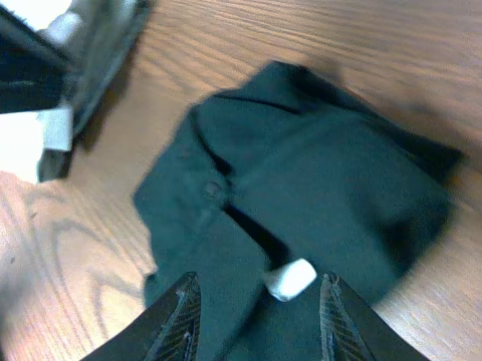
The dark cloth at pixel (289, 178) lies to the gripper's right.
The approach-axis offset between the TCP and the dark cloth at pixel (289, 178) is 0.084 m.
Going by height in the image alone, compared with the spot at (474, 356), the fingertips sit higher.
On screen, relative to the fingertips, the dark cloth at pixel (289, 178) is higher.
